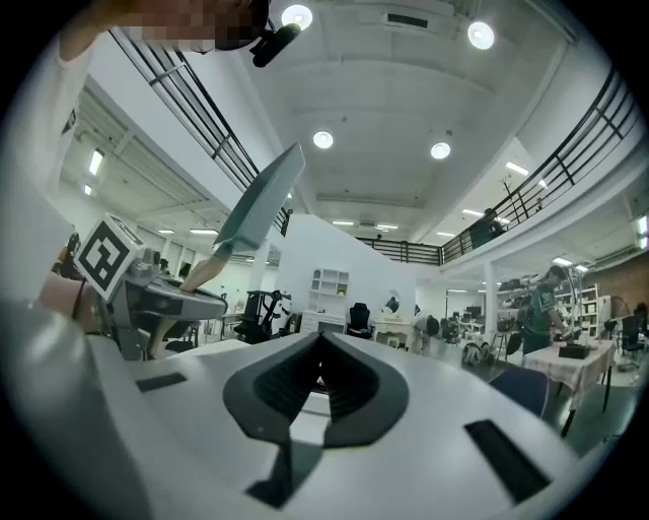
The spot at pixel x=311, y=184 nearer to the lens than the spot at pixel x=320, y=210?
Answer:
Yes
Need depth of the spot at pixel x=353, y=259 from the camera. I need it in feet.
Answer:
13.7 ft
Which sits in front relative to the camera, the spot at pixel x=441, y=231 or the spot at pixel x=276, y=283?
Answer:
The spot at pixel x=276, y=283
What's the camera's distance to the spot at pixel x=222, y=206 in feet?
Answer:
8.3 ft
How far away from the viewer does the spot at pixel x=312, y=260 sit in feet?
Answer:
14.0 ft
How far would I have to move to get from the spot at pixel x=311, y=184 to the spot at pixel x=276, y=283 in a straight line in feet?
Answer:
15.4 ft
